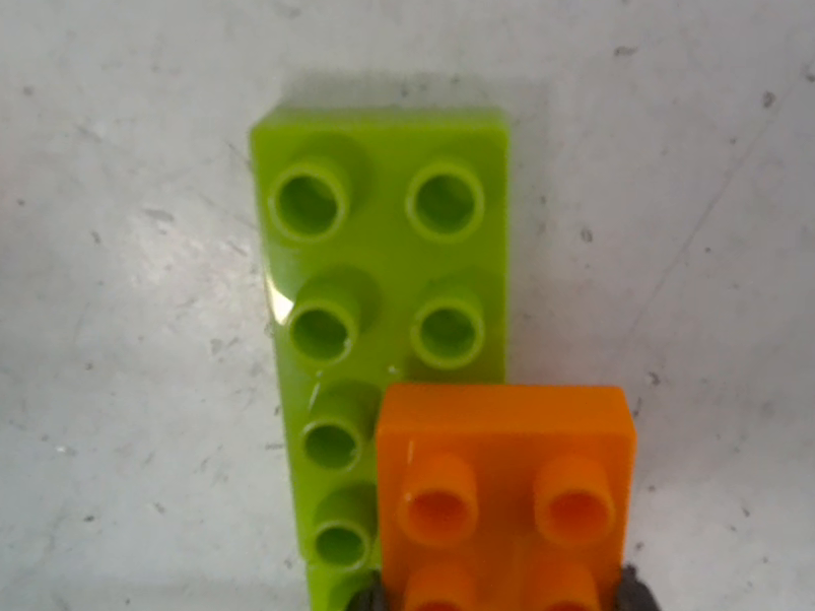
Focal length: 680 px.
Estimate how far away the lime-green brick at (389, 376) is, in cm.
9.0
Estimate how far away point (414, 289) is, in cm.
8.7
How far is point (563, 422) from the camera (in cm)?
8.5
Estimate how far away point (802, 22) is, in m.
0.09
